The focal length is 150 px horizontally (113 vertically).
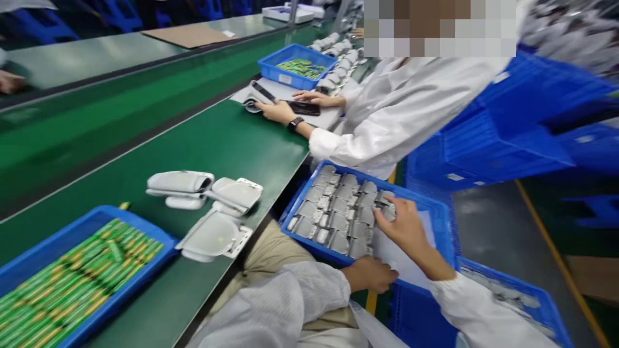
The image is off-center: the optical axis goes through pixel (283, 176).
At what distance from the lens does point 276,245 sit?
39.2cm

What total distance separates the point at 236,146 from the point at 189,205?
0.988 ft

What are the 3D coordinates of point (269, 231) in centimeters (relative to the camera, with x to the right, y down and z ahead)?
(-4.1, 20.6, 43.1)

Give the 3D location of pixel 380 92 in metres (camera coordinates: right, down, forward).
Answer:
(0.259, -0.300, 0.409)

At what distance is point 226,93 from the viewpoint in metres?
0.585

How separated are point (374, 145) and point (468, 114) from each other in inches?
62.89

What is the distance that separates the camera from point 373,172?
650 mm

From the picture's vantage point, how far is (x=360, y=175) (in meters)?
0.636

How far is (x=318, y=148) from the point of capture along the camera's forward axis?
405 millimetres

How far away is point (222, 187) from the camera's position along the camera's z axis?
253 millimetres

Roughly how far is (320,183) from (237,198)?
380 mm

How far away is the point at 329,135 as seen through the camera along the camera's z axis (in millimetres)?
401

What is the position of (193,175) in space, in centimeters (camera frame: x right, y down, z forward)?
(-15.6, -0.3, 26.3)

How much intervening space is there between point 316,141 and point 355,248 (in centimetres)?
44.8

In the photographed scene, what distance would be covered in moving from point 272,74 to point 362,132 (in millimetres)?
502

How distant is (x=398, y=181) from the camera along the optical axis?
1.506 m

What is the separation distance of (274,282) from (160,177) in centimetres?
31.9

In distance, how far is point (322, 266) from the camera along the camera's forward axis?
0.365 metres
